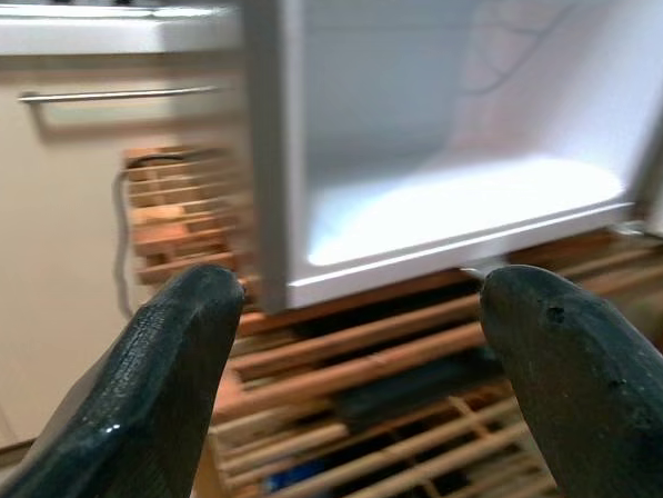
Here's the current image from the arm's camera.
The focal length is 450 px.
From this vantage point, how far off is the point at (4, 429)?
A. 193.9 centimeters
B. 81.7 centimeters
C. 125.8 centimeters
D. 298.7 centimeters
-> B. 81.7 centimeters
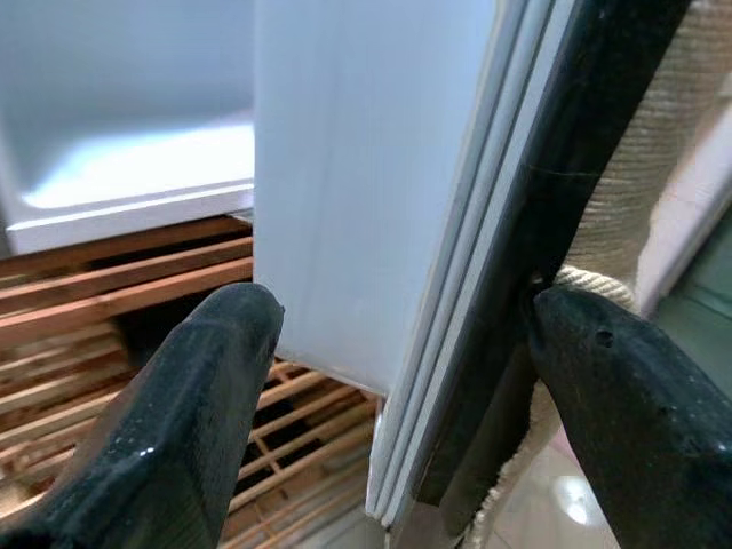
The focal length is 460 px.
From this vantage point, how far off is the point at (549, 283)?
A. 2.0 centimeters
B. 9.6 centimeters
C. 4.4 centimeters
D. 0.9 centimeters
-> B. 9.6 centimeters
